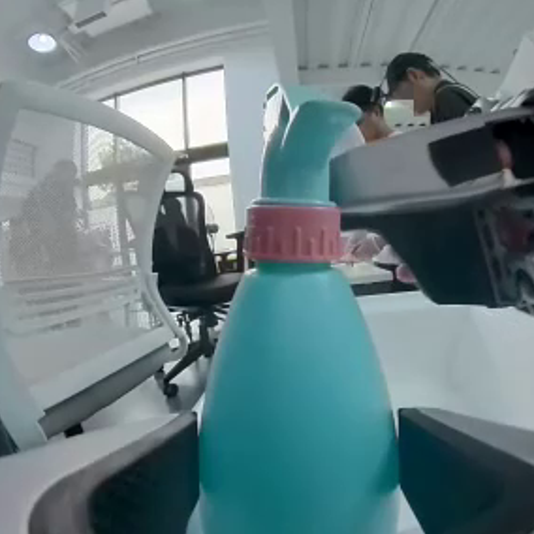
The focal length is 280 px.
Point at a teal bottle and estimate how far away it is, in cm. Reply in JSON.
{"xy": [299, 448], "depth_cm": 8.1}
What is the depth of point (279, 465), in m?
0.08
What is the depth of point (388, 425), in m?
0.09
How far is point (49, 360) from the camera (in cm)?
36.2
